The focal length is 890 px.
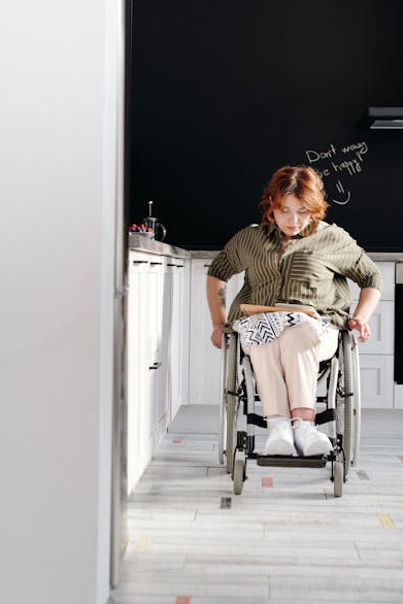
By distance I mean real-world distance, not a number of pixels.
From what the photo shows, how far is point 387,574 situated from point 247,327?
108 centimetres

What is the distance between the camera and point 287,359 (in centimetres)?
298

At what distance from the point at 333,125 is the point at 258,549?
342cm

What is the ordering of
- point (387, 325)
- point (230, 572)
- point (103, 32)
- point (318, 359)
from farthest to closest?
point (387, 325) → point (318, 359) → point (230, 572) → point (103, 32)

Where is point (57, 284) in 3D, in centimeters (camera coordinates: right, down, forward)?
(-28, -3, 174)

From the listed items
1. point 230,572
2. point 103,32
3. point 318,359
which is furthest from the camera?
point 318,359

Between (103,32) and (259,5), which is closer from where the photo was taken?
(103,32)

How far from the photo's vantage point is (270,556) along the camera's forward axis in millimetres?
2334

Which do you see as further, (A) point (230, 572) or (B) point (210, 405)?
(B) point (210, 405)

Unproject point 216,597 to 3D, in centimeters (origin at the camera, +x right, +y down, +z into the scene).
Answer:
(3, 66, 202)

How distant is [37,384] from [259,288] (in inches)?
62.9

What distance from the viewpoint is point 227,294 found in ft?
15.5

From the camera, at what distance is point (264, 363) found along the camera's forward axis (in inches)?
118

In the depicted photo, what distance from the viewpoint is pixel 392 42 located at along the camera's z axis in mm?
5263

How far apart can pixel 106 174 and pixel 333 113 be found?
376 cm

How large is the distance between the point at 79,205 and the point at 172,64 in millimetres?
3833

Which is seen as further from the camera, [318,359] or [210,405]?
[210,405]

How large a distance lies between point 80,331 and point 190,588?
0.72m

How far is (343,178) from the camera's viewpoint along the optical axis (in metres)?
5.27

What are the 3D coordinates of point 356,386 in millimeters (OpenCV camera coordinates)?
(543, 295, 3152)

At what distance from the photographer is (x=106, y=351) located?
1.78 m

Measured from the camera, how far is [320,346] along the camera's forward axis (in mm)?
2991

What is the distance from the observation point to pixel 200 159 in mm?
5348
